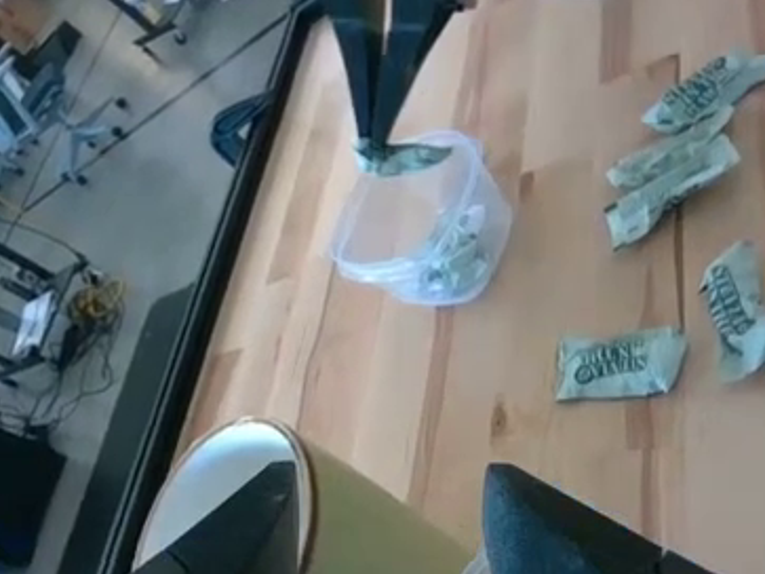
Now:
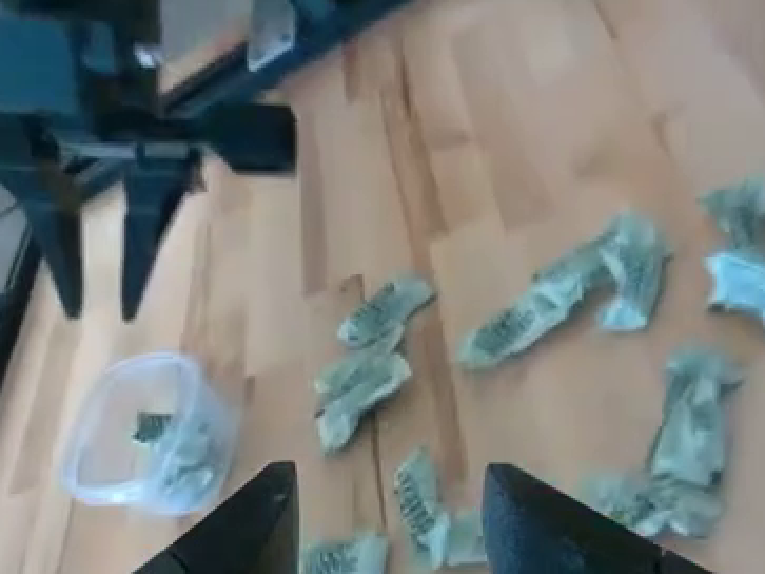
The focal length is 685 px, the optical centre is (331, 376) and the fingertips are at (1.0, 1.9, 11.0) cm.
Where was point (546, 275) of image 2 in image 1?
out of view
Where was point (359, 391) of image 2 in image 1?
[666, 181]
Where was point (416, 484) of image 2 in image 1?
[733, 281]
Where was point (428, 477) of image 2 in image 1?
[750, 275]
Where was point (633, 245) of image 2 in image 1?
out of view
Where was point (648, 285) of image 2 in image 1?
out of view
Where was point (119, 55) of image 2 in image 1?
out of view
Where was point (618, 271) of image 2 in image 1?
out of view
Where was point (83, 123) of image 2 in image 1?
out of view
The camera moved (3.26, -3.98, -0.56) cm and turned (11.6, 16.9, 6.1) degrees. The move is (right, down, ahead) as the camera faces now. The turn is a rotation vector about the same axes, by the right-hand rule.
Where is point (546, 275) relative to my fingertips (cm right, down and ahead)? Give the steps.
Match in image 1: out of view, so can't triangulate
Estimated depth: about 32.9 cm
Right of the camera = (x - centre x) * depth / focal length = (546 - 331) * 32.9 / 685 = 10.3 cm
Down from the camera = (y - centre y) * depth / focal length = (275 - 376) * 32.9 / 685 = -4.9 cm
Offset = (right, down, depth) - fingertips = (10.3, -4.9, 32.9) - (1.0, 1.9, 11.0) = (9.3, -6.8, 21.9) cm
Would closing now pinch that exact spot? no
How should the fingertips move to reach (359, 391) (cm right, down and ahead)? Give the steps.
Match in image 1: (666, 181)
Lens distortion: small
Corrected for the turn = (666, 181) rotated by (-11.6, -16.9, -6.1) degrees = (421, 315)
Parallax in y = 315 - 391 = -76 px
Pixels from centre = 315 - 376 = -61 px
Depth = (focal length * move down - pixels from centre * move ahead) / parallax = (685 * (-3.98) - (-61) * (-0.56)) / (-76) = (-2726.3 - 34.16) / (-76) = -2760.46 / (-76) = 36.3 cm
Right of the camera = (x - centre x) * depth / focal length = (359 - 331) * 36.3 / 685 = 1.5 cm
Down from the camera = (y - centre y) * depth / focal length = (391 - 376) * 36.3 / 685 = 0.8 cm
Offset = (right, down, depth) - fingertips = (1.5, 0.8, 36.3) - (1.0, 1.9, 11.0) = (0.5, -1.1, 25.3) cm
Would closing now pinch that exact spot? no
